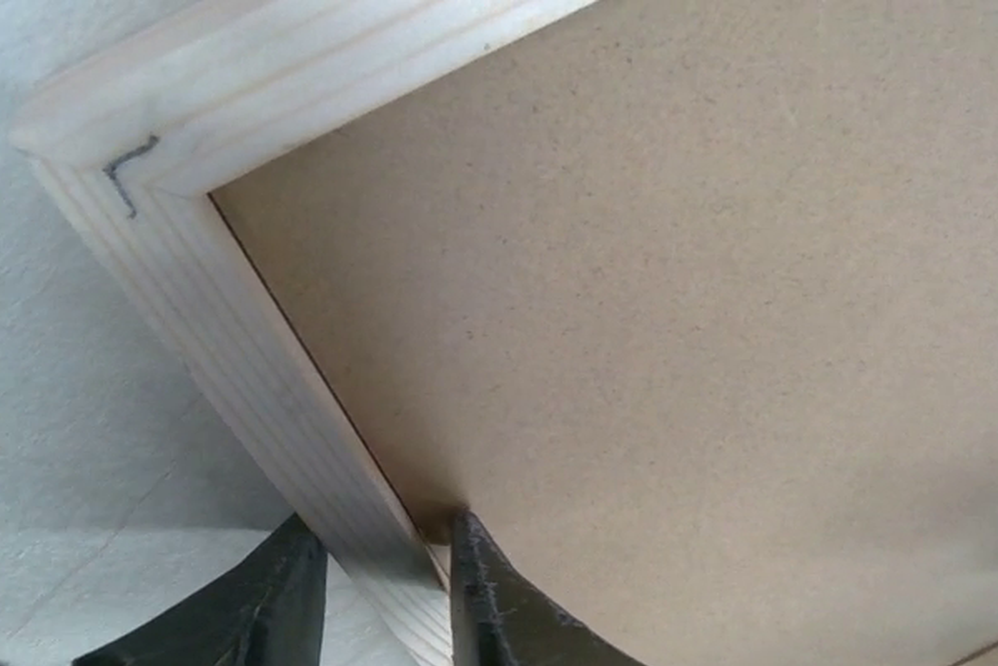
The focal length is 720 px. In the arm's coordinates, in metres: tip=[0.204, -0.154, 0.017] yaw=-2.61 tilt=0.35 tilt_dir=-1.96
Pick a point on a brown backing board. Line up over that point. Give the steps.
Brown backing board: at (694, 275)
Going straight down, the gripper lands at: (390, 523)
Gap right in the picture ≈ 0.061 m
Gap up in the picture ≈ 0.048 m
Picture right, in the arm's axes = (cos(yaw), sin(yaw)) = (cos(-2.61), sin(-2.61)) = (-0.862, -0.507)
Picture up, in the arm's axes = (-sin(yaw), cos(yaw)) = (0.507, -0.862)
Move = gap right × picture right + gap up × picture up = 0.061 × (-0.862, -0.507) + 0.048 × (0.507, -0.862) = (-0.028, -0.072) m
Goal = tip + move = (0.204, -0.154) + (-0.028, -0.072) = (0.176, -0.226) m
Distance to move = √((-0.028)² + (-0.072)²) = 0.077 m
Already lined up (within 0.02 m)? 0.077 ≥ 0.02, so no
